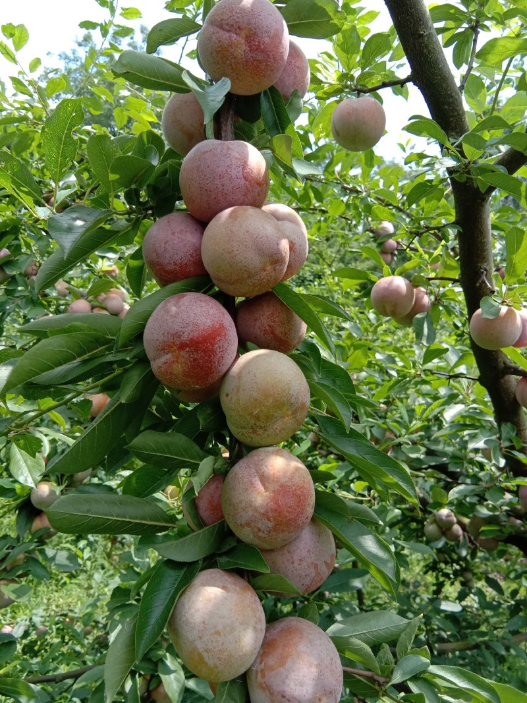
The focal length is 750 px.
the elongated leaf at (107, 514) aperture needed = 0.9 inches
the red blushed plum at (217, 625) - width = 2.0 inches
longest side of the elongated leaf at (107, 514) = 2.8 inches
the elongated leaf at (107, 514) distance from lens = 16.7 inches
the small twig at (471, 55) compared to the red blushed plum at (217, 625), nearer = The red blushed plum
